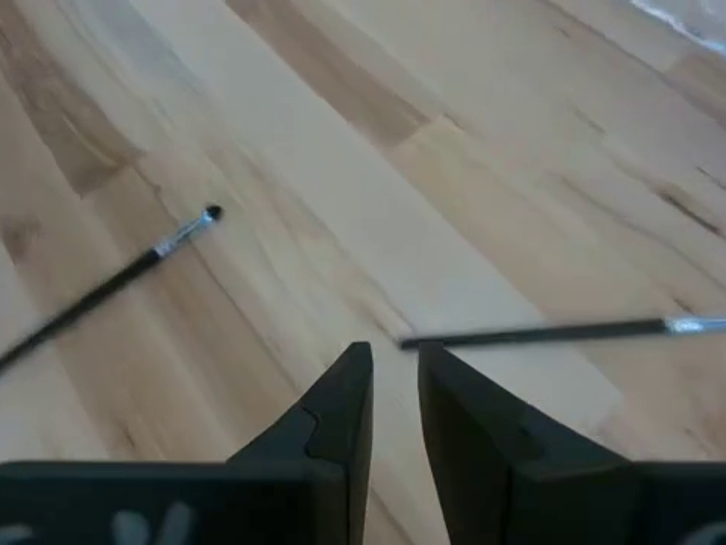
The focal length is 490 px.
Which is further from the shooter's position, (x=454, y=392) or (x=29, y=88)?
(x=29, y=88)

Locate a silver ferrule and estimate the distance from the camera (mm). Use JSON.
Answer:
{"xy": [690, 324], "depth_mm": 195}

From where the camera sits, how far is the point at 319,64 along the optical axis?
0.263 m

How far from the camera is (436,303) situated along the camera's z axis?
0.207 meters

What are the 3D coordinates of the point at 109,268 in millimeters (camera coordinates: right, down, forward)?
(-120, -2, 228)

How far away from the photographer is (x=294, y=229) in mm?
227

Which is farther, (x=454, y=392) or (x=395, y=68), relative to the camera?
(x=395, y=68)

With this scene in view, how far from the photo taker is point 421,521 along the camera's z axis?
177 mm

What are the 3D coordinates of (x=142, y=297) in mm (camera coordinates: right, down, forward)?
(-101, 11, 221)

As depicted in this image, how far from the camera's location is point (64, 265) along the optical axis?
0.758 ft

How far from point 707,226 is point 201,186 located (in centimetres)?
22.8

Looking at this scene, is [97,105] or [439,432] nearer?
[439,432]

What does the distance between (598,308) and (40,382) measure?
0.788 ft

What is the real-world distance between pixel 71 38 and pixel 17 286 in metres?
0.161

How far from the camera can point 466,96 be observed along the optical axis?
0.246 meters

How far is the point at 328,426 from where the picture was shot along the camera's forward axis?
0.068 meters

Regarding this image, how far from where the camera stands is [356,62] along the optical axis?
26.1 cm

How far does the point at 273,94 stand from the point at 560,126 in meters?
0.145
